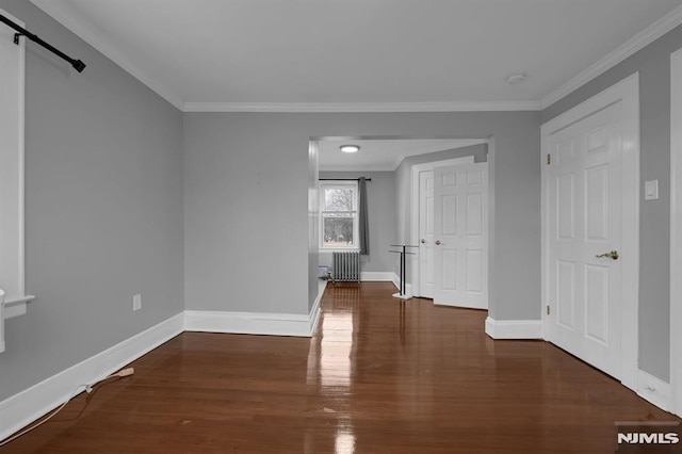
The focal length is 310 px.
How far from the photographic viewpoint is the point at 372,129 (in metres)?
3.29

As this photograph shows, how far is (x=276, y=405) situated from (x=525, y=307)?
267 centimetres

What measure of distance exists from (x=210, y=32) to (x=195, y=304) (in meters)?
2.61

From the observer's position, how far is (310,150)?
11.5 feet

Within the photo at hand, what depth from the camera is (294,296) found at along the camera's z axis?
3.32 m

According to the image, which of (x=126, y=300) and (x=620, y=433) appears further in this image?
(x=126, y=300)

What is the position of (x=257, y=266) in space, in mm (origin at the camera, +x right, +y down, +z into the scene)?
(-907, 433, 3336)

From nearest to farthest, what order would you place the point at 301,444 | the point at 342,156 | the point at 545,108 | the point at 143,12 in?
the point at 301,444 < the point at 143,12 < the point at 545,108 < the point at 342,156

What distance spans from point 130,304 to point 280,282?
4.40ft

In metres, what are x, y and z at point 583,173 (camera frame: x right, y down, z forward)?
(2.11, -0.47, 2.68)

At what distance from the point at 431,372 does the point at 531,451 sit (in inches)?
36.0

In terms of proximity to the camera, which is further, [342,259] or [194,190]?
[342,259]

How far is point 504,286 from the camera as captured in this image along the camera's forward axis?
321cm

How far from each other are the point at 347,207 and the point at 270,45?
4857 mm

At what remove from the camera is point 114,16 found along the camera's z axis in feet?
6.53

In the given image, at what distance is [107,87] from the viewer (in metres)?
2.34

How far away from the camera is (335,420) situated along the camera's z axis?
1.83 metres

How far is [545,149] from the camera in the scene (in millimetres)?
3127

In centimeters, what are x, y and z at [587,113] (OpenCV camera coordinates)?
(209, -96, 260)

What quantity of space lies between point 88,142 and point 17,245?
33.9 inches

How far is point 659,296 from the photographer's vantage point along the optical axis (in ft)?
6.65

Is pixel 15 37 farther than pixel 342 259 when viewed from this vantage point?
No

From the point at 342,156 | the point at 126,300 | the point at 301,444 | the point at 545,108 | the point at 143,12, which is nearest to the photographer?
the point at 301,444
